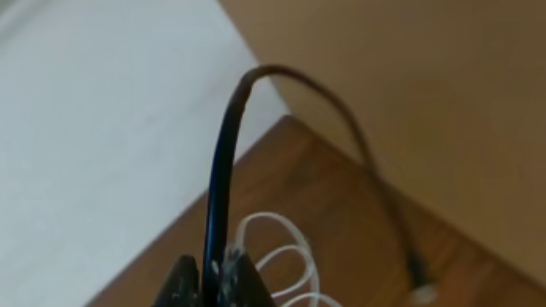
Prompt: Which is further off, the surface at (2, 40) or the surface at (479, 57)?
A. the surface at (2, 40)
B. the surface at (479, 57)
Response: A. the surface at (2, 40)

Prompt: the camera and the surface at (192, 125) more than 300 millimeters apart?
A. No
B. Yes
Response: B. Yes

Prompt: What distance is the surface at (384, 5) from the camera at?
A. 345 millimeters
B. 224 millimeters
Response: A. 345 millimeters

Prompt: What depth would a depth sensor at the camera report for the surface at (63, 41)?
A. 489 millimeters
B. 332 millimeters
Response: A. 489 millimeters

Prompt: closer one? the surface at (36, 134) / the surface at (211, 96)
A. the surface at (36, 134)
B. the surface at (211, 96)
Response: A. the surface at (36, 134)

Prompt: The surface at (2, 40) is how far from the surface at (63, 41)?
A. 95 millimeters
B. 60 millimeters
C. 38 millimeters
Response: B. 60 millimeters

